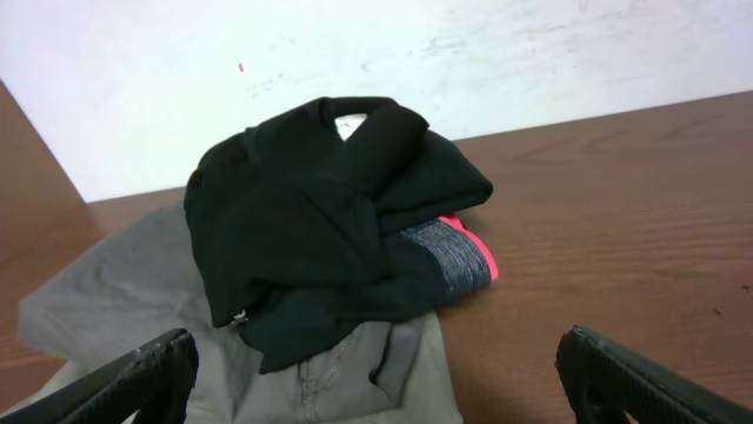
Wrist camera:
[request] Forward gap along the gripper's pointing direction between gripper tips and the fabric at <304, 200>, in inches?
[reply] 6.3
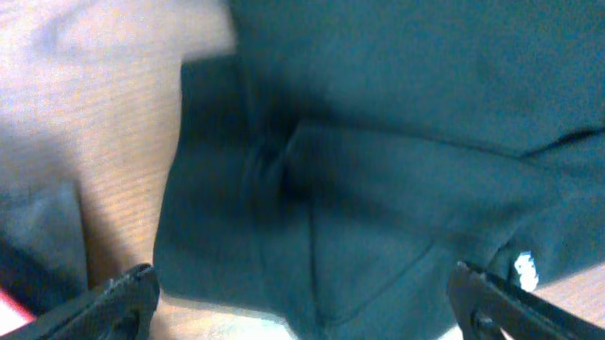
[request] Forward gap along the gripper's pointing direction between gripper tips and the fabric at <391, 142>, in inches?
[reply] 5.2
